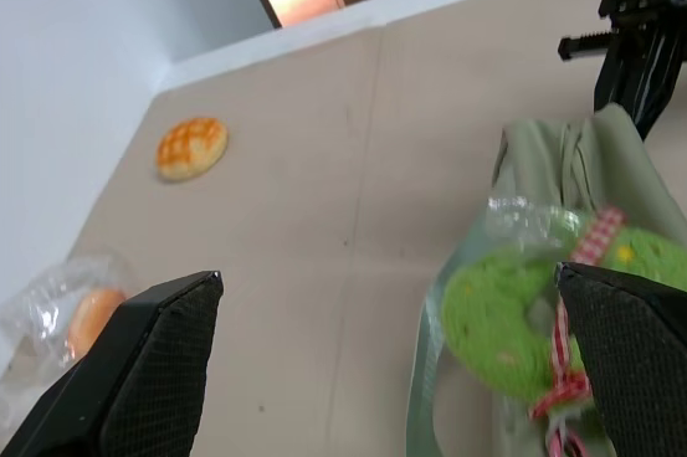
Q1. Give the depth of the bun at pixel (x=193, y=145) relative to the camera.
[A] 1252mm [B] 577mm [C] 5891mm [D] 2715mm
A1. B

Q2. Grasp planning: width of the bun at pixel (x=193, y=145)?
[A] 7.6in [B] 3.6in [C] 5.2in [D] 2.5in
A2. B

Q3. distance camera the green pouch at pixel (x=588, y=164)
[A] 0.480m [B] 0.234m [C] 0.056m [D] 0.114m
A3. B

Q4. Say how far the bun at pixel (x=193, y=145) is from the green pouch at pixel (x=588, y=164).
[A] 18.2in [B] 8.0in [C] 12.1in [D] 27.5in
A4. A

